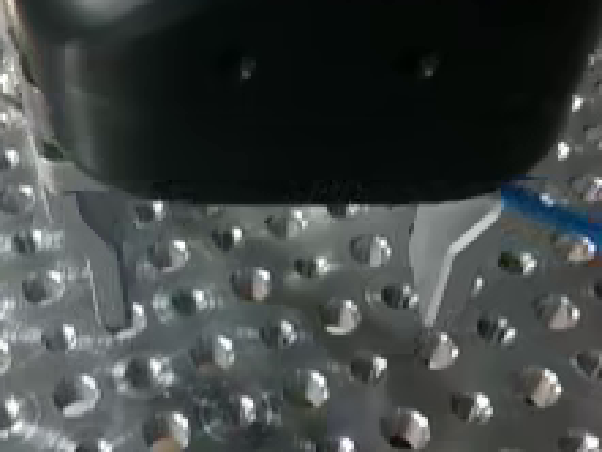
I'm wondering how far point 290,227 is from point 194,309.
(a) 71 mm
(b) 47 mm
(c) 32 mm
c
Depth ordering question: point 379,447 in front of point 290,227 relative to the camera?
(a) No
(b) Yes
b
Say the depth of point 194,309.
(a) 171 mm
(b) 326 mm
a
